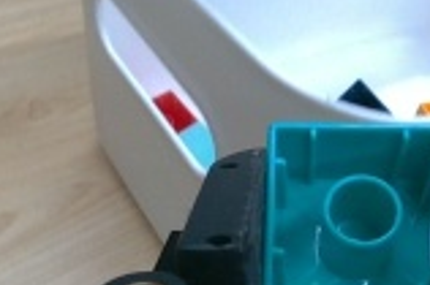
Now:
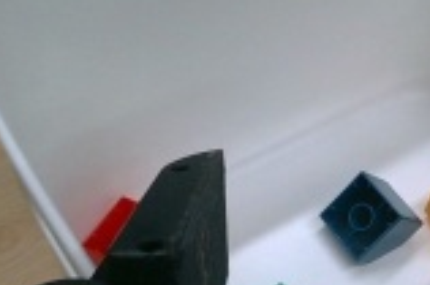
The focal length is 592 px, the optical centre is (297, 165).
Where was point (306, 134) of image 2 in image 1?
[307, 59]
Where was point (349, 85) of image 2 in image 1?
[348, 22]
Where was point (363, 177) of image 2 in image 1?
[359, 84]
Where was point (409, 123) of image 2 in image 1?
[397, 62]
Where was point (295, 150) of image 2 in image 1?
[298, 70]
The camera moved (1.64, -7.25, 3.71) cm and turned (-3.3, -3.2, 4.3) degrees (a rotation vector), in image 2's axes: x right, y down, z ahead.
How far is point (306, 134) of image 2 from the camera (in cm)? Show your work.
In image 1: (307, 59)
Lens distortion: small
With the camera's turn undone = (307, 59) rotated by (3.3, 3.2, -4.3) degrees = (331, 21)
Parallax in y = 21 - 134 = -113 px
Pixels from centre = 21 - 165 = -144 px
Depth = (focal length * move down - pixels from centre * move ahead) / parallax = (592 * (-7.25) - (-144) * 3.71) / (-113) = (-4292 - (-534.24)) / (-113) = -3757.76 / (-113) = 33.3 cm
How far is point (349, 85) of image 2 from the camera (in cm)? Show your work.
In image 1: (348, 22)
Lens distortion: small
With the camera's turn undone = (348, 22) rotated by (3.3, 3.2, -4.3) degrees = (370, -20)
Parallax in y = -20 - 85 = -105 px
Pixels from centre = -20 - 165 = -185 px
Depth = (focal length * move down - pixels from centre * move ahead) / parallax = (592 * (-7.25) - (-185) * 3.71) / (-105) = (-4292 - (-686.35)) / (-105) = -3605.65 / (-105) = 34.3 cm
